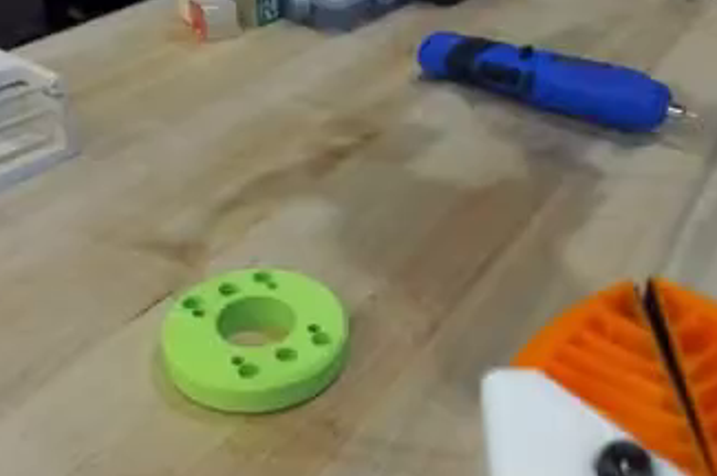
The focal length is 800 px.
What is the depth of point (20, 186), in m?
0.496
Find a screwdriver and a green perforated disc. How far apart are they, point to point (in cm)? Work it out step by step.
Screwdriver: pixel (596, 91), depth: about 60.3 cm
Green perforated disc: pixel (259, 322), depth: about 40.7 cm
Offset across the image: about 26.2 cm
Depth offset = 60.3 - 40.7 = 19.6 cm
Straight-line distance = sqrt(offset across the image^2 + depth offset^2) = sqrt(26.2^2 + 19.6^2) = 32.7 cm
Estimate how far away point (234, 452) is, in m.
0.349
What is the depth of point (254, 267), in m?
0.451
